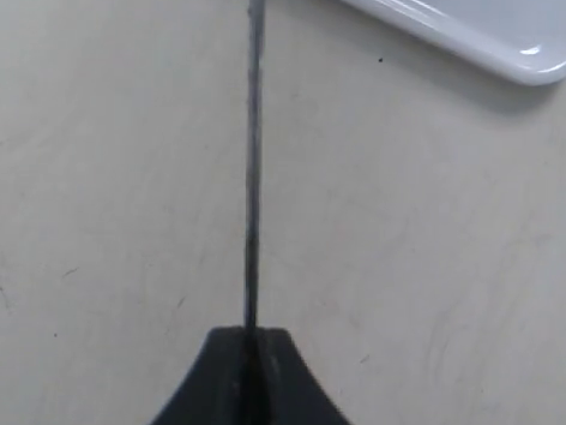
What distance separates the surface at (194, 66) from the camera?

25 centimeters or so.

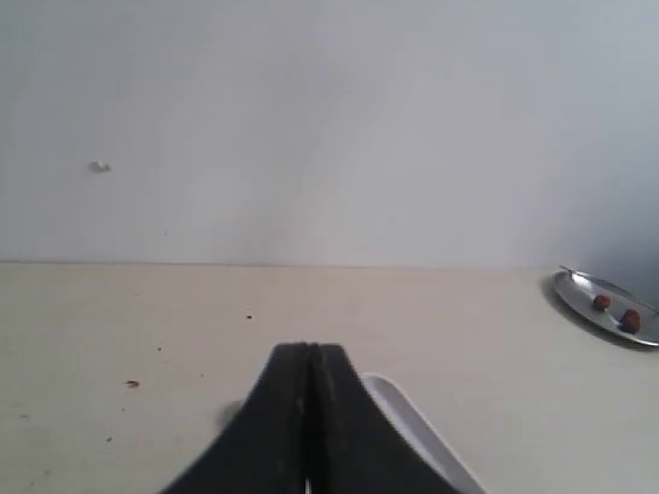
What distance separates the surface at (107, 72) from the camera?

57 centimeters or so.

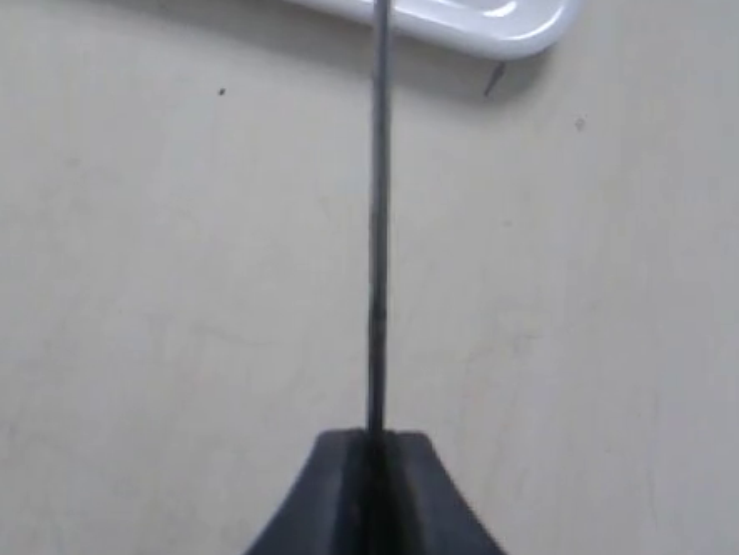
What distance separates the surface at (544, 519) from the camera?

23 centimeters or so.

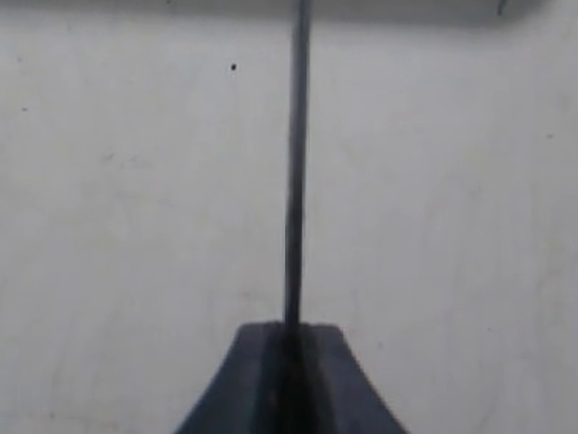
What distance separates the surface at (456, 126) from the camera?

21 centimeters or so.

